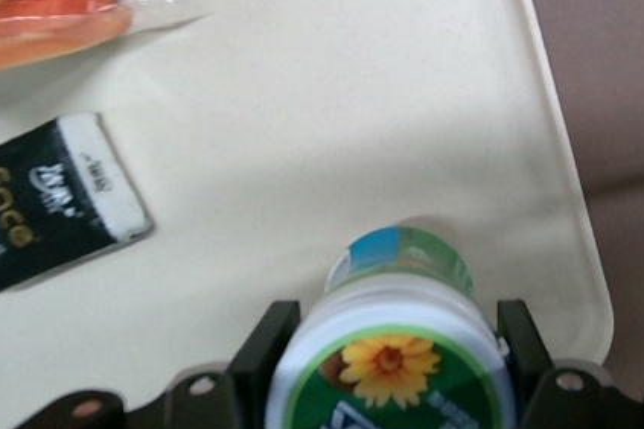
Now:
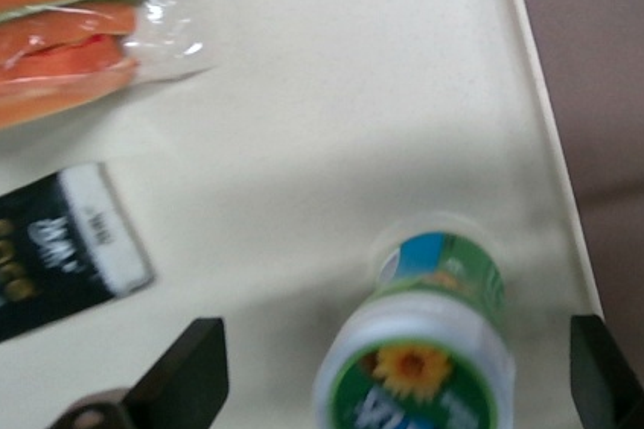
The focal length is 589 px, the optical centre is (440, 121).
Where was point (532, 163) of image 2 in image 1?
[526, 105]
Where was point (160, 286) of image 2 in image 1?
[160, 236]
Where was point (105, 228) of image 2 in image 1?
[104, 176]
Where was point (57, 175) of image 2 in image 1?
[54, 122]
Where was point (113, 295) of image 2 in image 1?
[113, 241]
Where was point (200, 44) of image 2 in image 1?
out of view
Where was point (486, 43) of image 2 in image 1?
out of view
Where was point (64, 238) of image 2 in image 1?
[63, 183]
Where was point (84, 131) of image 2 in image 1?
[81, 81]
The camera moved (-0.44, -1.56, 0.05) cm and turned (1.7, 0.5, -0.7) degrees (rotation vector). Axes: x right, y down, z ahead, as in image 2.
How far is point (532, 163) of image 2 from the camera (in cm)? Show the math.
Match in image 1: (526, 105)
Lens distortion: small
Without the rotation = (526, 105) rotated by (-1.7, -0.5, 0.7) degrees = (521, 124)
Shift in y = 124 - 163 = -39 px
Pixels from centre = 124 - 121 = 3 px
Depth = (focal length * move down - pixels from centre * move ahead) / shift = (589 * (-1.56) - 3 * 0.05) / (-39) = (-918.84 - 0.15) / (-39) = -918.99 / (-39) = 23.6 cm
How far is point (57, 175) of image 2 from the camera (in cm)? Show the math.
Match in image 1: (54, 122)
Lens distortion: small
Without the rotation = (54, 122) rotated by (-1.7, -0.5, 0.7) degrees = (46, 135)
Shift in y = 135 - 175 = -40 px
Pixels from centre = 135 - 121 = 14 px
Depth = (focal length * move down - pixels from centre * move ahead) / shift = (589 * (-1.56) - 14 * 0.05) / (-40) = (-918.84 - 0.7) / (-40) = -919.54 / (-40) = 23.0 cm
